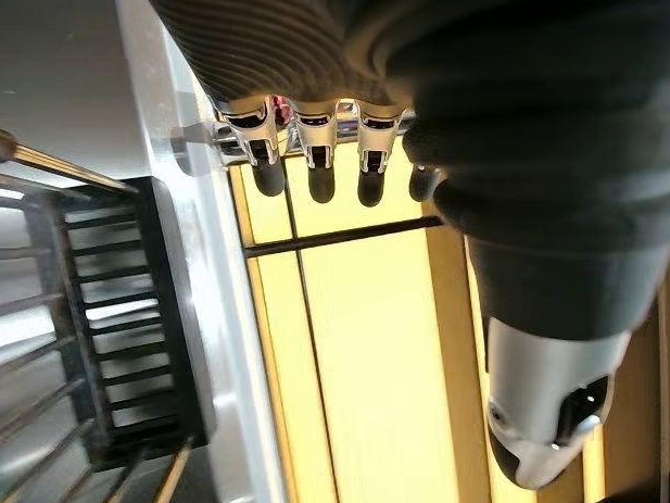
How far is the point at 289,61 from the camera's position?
3.13 inches

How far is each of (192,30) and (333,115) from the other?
0.242 ft

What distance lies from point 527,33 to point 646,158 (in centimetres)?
2.3

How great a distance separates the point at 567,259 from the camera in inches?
2.12

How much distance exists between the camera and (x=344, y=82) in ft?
0.281

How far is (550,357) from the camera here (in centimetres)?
6.2

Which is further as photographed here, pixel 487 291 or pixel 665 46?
pixel 487 291

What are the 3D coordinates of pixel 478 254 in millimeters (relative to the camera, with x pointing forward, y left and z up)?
(66, -28, -1)

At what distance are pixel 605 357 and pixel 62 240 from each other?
341mm

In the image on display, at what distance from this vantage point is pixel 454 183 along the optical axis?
0.212 ft

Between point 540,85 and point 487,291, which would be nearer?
point 540,85

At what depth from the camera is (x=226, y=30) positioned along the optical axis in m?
0.073

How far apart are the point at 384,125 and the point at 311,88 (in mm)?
66

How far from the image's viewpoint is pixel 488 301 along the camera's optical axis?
6.8cm

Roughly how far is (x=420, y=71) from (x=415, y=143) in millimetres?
13

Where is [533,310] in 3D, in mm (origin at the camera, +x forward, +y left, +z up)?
(61, -36, -11)

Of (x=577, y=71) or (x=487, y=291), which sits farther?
(x=487, y=291)

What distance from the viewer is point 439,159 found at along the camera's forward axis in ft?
0.208

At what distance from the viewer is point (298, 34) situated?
7.0 cm

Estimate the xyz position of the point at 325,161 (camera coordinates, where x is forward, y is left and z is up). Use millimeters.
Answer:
(171, 5, 45)
